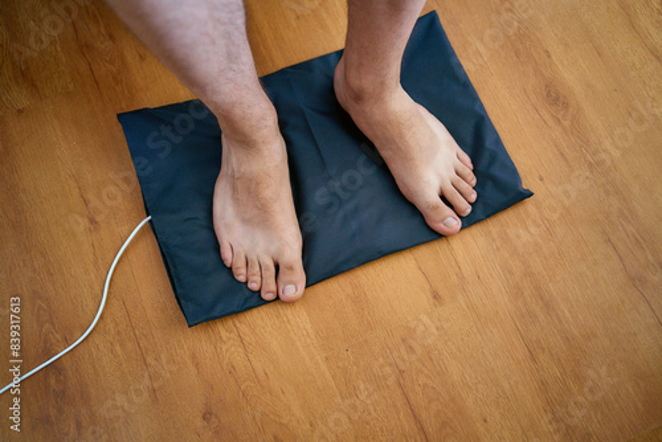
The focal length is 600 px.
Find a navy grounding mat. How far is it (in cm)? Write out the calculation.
Position in the image: (317, 171)
Edge pixels: (154, 219), (491, 123)
Apparent size = √((491 - 154)² + (219 - 123)²) = 350 px
True size ≈ 52.0 cm
Distance = focal length · true size / apparent size = 600 · 52.0 / 350 = 89.1 cm
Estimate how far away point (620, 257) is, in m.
0.89
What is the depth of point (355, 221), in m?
0.87
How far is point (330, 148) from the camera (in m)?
0.90
